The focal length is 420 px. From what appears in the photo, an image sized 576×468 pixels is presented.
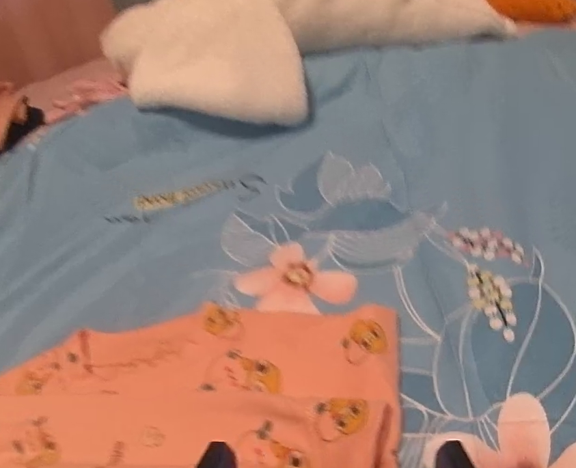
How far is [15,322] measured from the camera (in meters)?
0.36

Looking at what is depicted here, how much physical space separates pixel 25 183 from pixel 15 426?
1.385 ft

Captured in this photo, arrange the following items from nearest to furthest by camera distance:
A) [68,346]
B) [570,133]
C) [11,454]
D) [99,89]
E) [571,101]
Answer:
[11,454], [68,346], [570,133], [571,101], [99,89]

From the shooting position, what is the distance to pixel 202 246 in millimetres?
361

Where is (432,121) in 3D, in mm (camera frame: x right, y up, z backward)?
(138, 118, -396)

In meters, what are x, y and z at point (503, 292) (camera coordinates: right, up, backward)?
(0.131, -0.031, -0.234)

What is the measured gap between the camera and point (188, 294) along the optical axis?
12.47 inches

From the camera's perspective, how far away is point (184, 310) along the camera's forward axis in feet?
1.00

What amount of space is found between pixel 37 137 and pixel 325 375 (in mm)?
630

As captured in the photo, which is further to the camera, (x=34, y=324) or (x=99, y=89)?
(x=99, y=89)

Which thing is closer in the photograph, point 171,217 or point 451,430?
point 451,430

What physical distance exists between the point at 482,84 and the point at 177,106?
0.35 m

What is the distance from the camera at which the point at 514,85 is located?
1.339 ft

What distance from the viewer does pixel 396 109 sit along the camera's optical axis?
1.403ft

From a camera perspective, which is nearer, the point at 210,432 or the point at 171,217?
the point at 210,432

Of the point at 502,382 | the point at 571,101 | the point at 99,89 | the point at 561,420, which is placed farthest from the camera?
the point at 99,89

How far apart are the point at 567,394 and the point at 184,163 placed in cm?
44.8

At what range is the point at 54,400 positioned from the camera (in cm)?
25.4

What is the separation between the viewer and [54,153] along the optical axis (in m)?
0.56

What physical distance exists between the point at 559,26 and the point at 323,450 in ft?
2.40

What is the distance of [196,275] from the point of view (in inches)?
13.07

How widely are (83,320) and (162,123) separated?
282mm

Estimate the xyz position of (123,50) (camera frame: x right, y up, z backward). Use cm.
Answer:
(-25.4, 29.5, -57.7)
